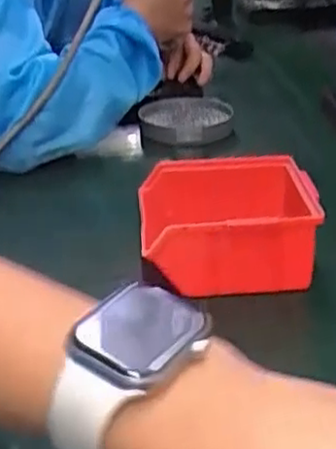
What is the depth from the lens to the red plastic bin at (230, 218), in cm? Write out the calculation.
Opposite edges: (139, 219), (325, 219)
Physical size across the line of sight ≈ 15.0 cm
Size in pixels = 325 − 139 = 186 px
Focal length ≈ 710 px
Depth = focal length × physical size / size in pixels = 710 × 15.0 / 186 = 57.3 cm
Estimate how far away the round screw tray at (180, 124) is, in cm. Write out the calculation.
Opposite edges: (140, 122), (233, 120)
Physical size across the line of sight ≈ 11.3 cm
Size in pixels = √((233 − 140)² + (122 − 120)²) = 93 px
Depth = focal length × physical size / size in pixels = 710 × 11.3 / 93 = 86.3 cm
